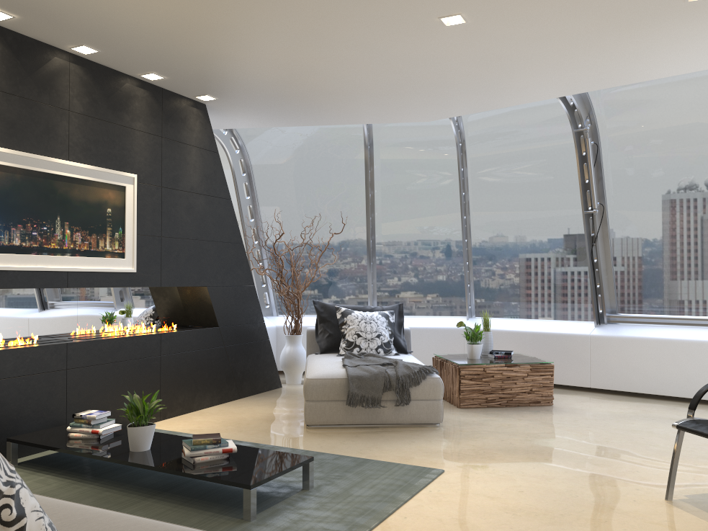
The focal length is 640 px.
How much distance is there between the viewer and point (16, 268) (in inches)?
168

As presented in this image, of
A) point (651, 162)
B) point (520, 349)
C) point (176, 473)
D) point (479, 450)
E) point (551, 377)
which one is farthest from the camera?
point (520, 349)

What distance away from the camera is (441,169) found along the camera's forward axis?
314 inches

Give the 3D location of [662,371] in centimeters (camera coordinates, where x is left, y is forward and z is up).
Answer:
(-313, 648, -107)

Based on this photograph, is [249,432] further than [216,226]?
No

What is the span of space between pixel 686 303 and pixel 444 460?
3909mm

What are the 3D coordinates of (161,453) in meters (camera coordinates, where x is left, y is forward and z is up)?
(1.14, 3.76, -1.11)

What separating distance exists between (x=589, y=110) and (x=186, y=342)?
4704 mm

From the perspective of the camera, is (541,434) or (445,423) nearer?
(541,434)

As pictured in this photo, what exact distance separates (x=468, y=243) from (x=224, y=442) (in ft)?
17.0

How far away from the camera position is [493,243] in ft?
26.1

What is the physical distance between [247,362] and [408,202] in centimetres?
295

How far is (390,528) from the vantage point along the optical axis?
3.13 metres

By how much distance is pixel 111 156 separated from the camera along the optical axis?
5.06 metres

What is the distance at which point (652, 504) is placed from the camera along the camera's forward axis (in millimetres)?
3470

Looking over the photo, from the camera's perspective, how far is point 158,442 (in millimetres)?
4031

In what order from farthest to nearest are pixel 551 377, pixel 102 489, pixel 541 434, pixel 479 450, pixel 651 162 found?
pixel 651 162
pixel 551 377
pixel 541 434
pixel 479 450
pixel 102 489

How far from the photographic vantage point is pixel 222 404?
6.25 m

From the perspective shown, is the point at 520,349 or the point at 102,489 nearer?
the point at 102,489

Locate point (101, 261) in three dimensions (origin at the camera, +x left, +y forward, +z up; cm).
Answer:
(195, 493, 3)

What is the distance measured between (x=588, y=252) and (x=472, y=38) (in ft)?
10.9

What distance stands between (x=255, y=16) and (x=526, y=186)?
14.4ft

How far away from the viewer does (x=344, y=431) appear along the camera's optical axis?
5.15 metres
